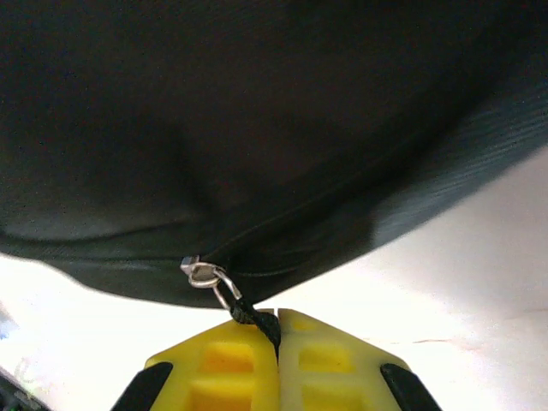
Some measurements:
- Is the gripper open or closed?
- Closed, gripping a cord
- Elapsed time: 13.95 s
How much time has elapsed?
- 13.95 seconds have elapsed.
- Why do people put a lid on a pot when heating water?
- A lid keeps the heat in, so the water boils sooner.
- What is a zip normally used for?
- It is used to open and close things such as bags and clothes.
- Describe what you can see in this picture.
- Two yellow gripper fingers hold the dark cord of a metal zip pull on a large black fabric item, with a bright white surface behind.
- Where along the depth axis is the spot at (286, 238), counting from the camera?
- Roughly 13.8 cm.
